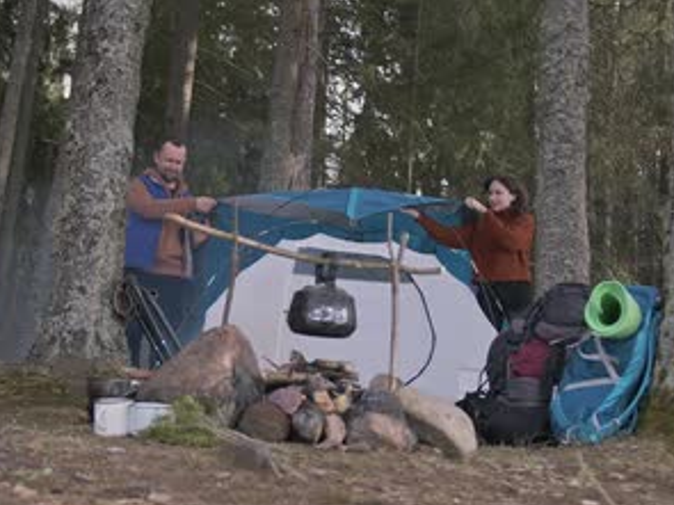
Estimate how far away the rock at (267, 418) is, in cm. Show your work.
Edges: (236, 423), (291, 423)
Actual size ≈ 27.8 cm
Size in pixels = 291 - 236 = 55 px
Focal length ≈ 1070 px
Distance from the camera = focal length * actual size / size in pixels = 1070 * 27.8 / 55 = 540.8 cm
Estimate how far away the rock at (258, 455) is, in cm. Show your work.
Edges: (220, 447), (283, 462)
Actual size ≈ 25.2 cm
Size in pixels = sqrt((283 - 220)^2 + (462 - 447)^2) = 65 px
Distance from the camera = focal length * actual size / size in pixels = 1070 * 25.2 / 65 = 414.8 cm
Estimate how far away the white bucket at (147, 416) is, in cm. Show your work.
Edges: (127, 415), (170, 414)
Actual size ≈ 20.5 cm
Size in pixels = sqrt((170 - 127)^2 + (415 - 414)^2) = 43 px
Distance from the camera = focal length * actual size / size in pixels = 1070 * 20.5 / 43 = 510.1 cm
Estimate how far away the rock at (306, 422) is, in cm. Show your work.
Edges: (310, 404), (310, 445)
Actual size ≈ 20.4 cm
Size in pixels = 445 - 404 = 41 px
Distance from the camera = focal length * actual size / size in pixels = 1070 * 20.4 / 41 = 532.4 cm
